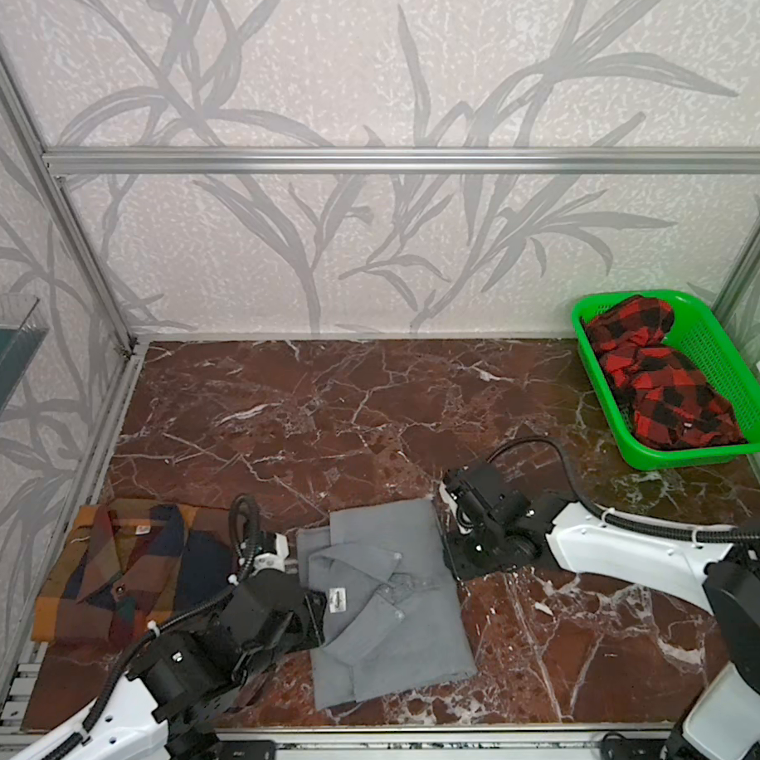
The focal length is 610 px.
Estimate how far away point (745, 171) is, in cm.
101.0
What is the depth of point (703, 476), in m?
1.045
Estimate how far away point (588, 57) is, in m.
0.883
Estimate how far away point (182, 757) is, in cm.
63.9
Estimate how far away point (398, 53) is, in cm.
87.2
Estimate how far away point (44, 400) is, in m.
1.020
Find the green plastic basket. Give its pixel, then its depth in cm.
(695, 333), 118.2 cm
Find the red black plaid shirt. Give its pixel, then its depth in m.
(668, 402), 1.062 m
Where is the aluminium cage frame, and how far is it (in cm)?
(60, 163), 96.2 cm
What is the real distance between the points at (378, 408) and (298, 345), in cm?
23.7
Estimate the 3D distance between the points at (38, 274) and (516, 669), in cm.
96.0
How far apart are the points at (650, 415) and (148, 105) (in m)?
0.951
